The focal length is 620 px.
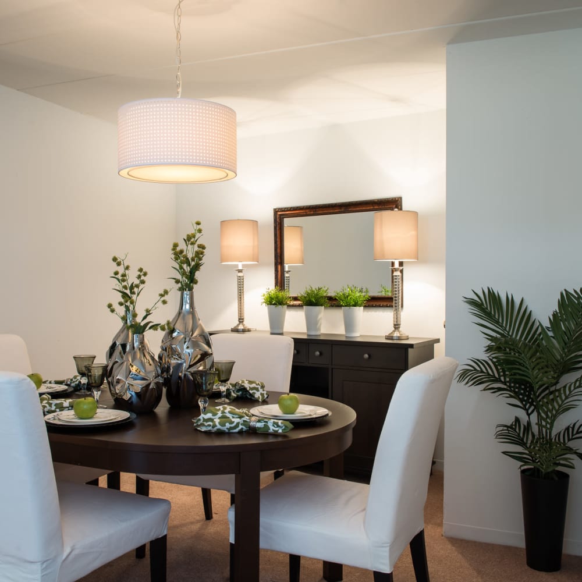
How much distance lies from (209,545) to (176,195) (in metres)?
2.95

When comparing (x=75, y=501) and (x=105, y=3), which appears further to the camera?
(x=105, y=3)

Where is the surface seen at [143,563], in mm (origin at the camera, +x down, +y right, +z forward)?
(1175, -636, 2662)

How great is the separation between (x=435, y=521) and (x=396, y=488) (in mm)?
1585

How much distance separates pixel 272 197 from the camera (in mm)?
4609

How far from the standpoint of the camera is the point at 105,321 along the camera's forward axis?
4301 mm

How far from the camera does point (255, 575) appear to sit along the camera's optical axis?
1.84 metres

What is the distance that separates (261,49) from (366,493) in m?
2.14

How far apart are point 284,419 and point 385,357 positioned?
173 centimetres

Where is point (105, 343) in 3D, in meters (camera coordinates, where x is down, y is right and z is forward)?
(0.37, -1.30, 4.32)

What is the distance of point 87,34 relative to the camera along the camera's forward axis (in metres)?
2.86

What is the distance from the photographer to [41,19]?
107 inches

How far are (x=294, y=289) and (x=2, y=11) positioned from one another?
254 centimetres

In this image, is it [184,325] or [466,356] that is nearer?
[184,325]

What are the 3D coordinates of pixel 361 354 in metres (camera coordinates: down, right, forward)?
(0.39, 0.43, 3.74)

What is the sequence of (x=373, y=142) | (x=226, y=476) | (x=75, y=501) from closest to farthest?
(x=75, y=501), (x=226, y=476), (x=373, y=142)

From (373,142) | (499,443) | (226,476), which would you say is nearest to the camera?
(226,476)

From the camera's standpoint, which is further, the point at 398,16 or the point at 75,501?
the point at 398,16

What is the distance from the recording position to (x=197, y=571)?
8.55ft

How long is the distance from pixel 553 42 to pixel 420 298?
1748mm

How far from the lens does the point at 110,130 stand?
4.36 metres

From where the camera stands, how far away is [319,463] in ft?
13.2

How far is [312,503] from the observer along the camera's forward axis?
200 centimetres
